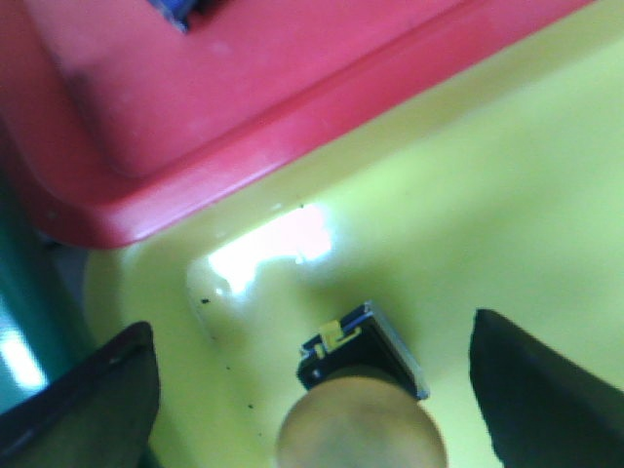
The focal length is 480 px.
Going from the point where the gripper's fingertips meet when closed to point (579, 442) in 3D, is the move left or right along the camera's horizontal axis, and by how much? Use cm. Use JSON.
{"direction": "right", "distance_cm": 4.0}

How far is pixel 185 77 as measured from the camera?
183 millimetres

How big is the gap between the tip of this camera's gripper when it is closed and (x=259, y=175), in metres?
0.06

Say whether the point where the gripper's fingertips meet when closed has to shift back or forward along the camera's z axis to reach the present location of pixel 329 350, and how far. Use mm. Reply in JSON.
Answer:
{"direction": "forward", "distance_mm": 29}

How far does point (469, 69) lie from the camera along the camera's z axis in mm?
158

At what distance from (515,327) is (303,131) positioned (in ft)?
0.27

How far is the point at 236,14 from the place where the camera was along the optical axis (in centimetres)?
17.9

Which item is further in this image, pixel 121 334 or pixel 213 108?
pixel 213 108

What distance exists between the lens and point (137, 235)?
0.494 feet

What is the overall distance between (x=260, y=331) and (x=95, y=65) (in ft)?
0.40

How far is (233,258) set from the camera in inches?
7.19

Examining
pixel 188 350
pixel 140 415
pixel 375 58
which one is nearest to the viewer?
pixel 140 415

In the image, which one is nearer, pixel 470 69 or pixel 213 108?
pixel 470 69

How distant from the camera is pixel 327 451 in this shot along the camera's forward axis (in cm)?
10.5

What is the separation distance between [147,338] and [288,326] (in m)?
0.08

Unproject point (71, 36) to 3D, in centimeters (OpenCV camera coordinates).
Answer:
(-9.4, -7.3, 18.7)

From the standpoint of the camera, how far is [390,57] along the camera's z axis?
144mm

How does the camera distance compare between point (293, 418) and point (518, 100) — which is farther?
point (518, 100)

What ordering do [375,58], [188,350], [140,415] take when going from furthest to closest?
[188,350], [375,58], [140,415]

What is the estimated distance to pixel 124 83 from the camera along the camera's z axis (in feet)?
0.61

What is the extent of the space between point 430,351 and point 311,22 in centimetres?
12.9

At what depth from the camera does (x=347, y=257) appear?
0.18 m

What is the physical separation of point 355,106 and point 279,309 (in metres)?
0.08

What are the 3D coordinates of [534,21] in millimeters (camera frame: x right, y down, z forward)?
(64, -59, 140)

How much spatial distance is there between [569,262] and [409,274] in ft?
0.18

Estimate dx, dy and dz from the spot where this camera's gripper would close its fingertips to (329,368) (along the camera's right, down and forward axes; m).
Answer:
(0.004, 0.012, 0.027)

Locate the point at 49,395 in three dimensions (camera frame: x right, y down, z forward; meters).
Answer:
(-0.045, 0.029, 0.082)
